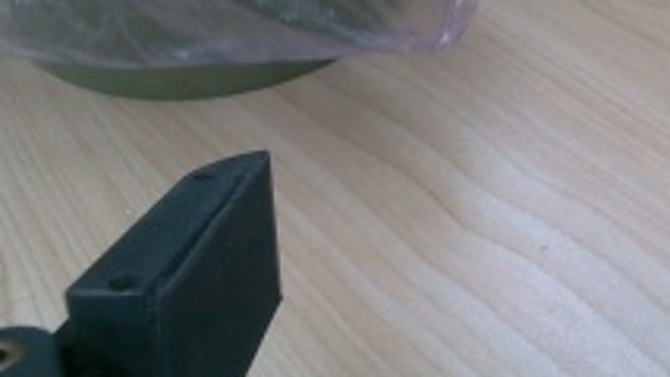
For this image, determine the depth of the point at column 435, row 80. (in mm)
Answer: 231
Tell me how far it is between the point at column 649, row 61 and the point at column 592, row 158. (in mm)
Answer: 51
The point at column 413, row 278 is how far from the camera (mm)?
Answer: 189
